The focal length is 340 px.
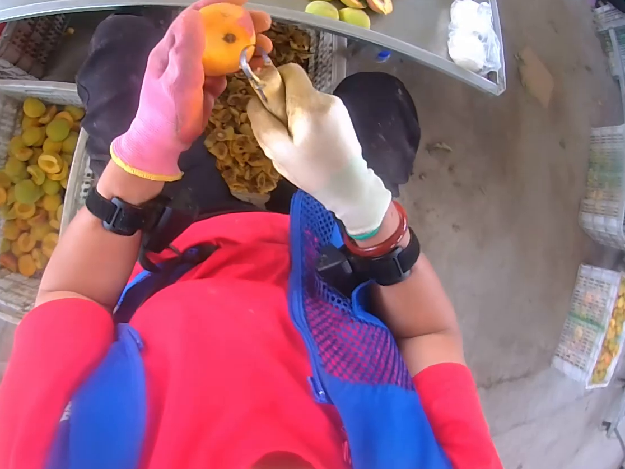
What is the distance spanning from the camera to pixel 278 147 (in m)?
0.266

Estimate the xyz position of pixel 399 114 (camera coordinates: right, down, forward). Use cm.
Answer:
(15.1, -19.6, 53.6)

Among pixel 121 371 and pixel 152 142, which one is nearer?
pixel 121 371

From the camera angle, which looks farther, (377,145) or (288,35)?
(288,35)

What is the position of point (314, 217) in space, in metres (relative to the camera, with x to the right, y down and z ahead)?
(0.002, -0.020, 0.404)

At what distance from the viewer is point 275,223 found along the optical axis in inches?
17.10

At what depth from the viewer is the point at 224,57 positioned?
23.8 centimetres

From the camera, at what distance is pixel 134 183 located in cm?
27.7

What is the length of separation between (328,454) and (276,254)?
22.3cm

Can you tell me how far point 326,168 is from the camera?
0.889 ft

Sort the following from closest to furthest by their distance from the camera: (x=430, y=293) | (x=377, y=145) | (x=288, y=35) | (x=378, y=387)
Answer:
(x=378, y=387) → (x=430, y=293) → (x=377, y=145) → (x=288, y=35)

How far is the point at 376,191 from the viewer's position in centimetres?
29.8

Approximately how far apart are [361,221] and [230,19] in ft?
0.636

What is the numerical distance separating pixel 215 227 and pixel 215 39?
23.6cm

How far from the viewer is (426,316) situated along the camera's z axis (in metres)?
0.341

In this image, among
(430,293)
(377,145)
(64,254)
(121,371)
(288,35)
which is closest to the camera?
(121,371)

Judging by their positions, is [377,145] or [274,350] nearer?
[274,350]

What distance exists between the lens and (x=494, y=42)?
1.648ft

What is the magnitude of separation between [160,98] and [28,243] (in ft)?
2.715

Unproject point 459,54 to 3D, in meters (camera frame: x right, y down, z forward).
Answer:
(0.295, -0.335, 0.543)

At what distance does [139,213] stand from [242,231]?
0.452 feet

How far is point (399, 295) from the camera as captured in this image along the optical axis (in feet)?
1.086

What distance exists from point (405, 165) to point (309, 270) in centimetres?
30.4
